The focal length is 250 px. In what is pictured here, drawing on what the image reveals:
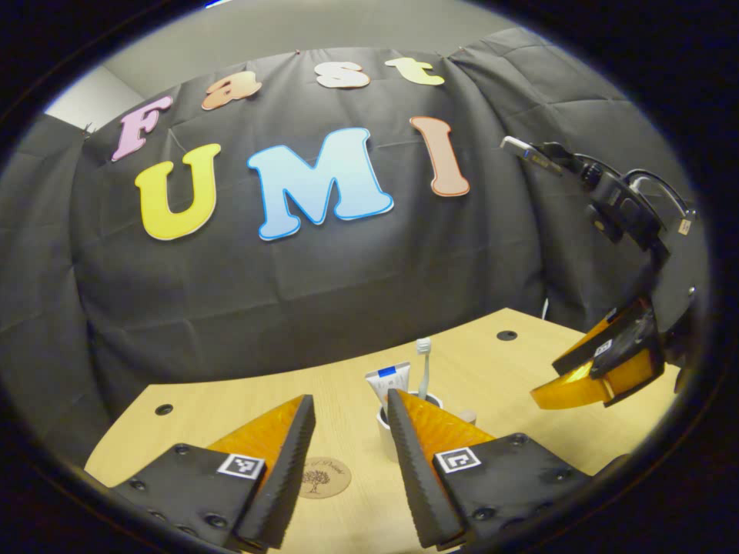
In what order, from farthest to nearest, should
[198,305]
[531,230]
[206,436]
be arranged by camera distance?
[531,230]
[198,305]
[206,436]

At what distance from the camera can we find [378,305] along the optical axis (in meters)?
0.72

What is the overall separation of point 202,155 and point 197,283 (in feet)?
1.64

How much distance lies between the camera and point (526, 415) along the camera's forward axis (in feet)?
0.94

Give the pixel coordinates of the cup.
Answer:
(383, 425)

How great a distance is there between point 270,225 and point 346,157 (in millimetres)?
347

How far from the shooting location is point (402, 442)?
8.1 cm

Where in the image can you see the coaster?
(322, 477)

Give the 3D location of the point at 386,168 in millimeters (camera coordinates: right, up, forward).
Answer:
(64, 395, 723)

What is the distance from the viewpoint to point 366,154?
27.99 inches

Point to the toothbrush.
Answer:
(423,381)

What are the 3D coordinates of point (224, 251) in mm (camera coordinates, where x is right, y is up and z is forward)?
(-422, 87, 627)

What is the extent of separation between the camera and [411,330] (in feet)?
2.42

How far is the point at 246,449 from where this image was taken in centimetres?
6.4

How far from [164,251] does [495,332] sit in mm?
1031

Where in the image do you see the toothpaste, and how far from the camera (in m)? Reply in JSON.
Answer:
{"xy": [390, 381], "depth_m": 0.250}

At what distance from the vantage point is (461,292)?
76.6 centimetres

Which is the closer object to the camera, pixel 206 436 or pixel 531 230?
pixel 206 436

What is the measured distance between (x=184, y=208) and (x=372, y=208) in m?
0.60

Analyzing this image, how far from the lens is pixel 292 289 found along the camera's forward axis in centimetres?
67.0

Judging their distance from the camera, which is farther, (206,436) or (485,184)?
(485,184)
